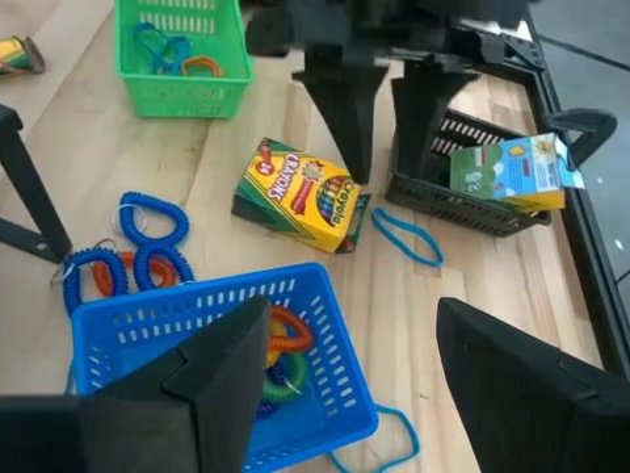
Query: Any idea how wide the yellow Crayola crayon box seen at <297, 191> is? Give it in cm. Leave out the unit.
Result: 9.6
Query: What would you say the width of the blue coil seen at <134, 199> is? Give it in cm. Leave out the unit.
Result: 4.9
